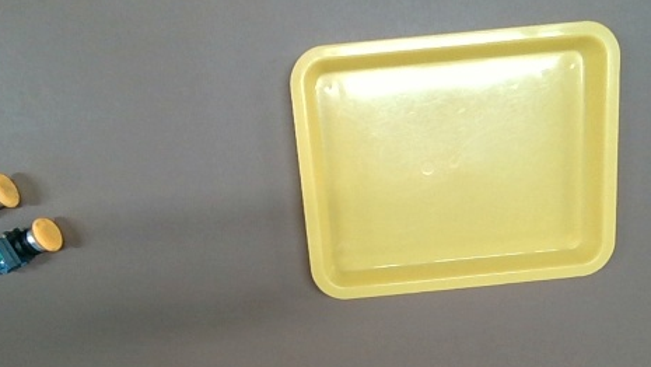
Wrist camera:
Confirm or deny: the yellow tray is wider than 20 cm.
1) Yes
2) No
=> 1
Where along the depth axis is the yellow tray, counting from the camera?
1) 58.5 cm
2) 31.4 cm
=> 1
